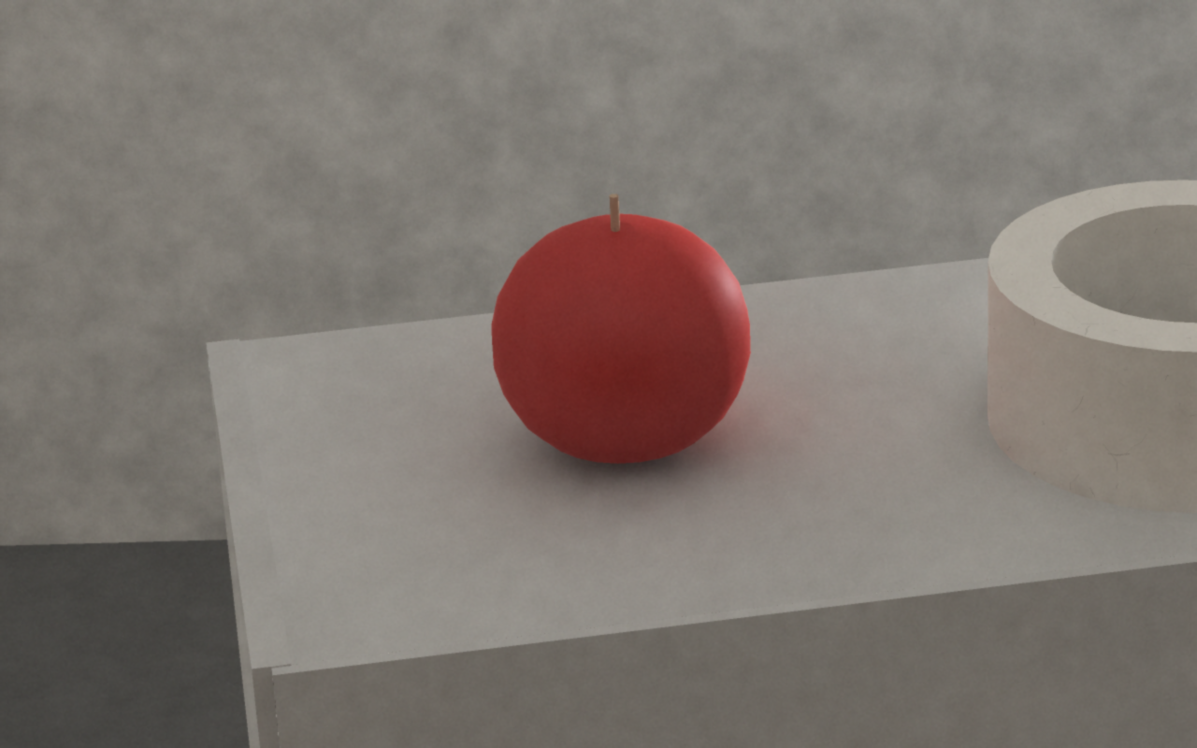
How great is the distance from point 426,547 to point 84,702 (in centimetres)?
253.9

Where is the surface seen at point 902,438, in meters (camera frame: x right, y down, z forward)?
(0.085, 0.018, 0.984)

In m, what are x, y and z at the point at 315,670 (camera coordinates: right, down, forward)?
(-0.071, 0.075, 0.888)

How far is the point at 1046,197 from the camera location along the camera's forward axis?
3.50 meters

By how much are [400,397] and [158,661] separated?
2510 millimetres

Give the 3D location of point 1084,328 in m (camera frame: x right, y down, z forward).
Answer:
(0.128, -0.012, 0.932)

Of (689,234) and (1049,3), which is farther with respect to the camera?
(1049,3)

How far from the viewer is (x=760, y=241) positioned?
3528mm

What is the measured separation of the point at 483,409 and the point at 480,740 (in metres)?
0.14

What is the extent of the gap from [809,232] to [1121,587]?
8.578 ft

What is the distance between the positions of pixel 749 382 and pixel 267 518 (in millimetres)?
151

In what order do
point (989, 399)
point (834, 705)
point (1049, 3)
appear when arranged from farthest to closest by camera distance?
point (1049, 3)
point (989, 399)
point (834, 705)

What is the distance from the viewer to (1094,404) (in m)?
0.94

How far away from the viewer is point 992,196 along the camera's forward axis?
349.9cm

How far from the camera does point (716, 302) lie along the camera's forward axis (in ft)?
3.12

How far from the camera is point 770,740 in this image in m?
0.92

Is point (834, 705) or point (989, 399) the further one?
point (989, 399)

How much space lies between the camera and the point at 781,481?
0.96m

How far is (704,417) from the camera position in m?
0.96

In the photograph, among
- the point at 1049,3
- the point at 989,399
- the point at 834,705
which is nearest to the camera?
the point at 834,705

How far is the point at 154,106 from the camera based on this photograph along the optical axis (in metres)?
3.48

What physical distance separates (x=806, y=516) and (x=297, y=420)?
0.16 m
